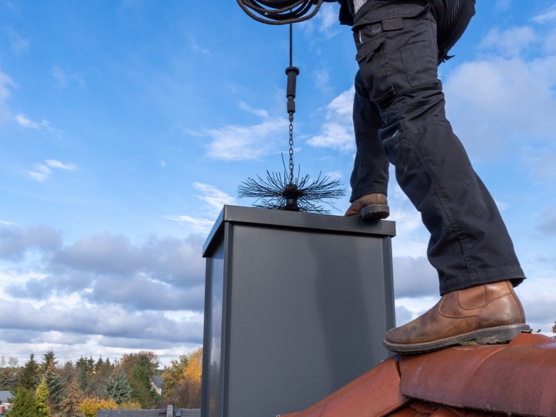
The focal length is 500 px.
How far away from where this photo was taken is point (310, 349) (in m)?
2.03

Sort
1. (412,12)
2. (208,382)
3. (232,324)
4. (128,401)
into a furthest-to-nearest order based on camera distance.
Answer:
(128,401), (208,382), (232,324), (412,12)

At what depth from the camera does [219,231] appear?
228cm

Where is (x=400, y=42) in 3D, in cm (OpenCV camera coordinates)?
(37, -50, 151)

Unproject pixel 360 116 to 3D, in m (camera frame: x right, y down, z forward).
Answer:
(0.35, -0.39, 2.11)

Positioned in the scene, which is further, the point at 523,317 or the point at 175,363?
the point at 175,363

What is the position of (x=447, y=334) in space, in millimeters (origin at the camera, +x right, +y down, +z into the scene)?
(396, 296, 1181)

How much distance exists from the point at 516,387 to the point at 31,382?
61.4 m

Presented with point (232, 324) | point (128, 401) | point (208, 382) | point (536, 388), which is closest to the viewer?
point (536, 388)

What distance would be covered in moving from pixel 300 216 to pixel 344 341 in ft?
1.82

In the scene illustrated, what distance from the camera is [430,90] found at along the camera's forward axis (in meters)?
1.45

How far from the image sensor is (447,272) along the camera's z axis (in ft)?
4.18

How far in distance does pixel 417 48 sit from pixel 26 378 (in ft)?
201

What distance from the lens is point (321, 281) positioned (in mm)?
2142

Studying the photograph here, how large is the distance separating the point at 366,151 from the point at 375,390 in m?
1.15

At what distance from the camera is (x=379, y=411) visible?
3.84ft

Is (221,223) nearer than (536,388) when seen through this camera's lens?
No

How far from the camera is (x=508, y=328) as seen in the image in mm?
1163

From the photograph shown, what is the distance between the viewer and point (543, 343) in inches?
37.2

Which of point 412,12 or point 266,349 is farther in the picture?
point 266,349

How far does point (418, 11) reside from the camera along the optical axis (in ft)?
5.16

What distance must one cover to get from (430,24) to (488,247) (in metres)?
0.76

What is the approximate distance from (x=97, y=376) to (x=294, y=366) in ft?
246
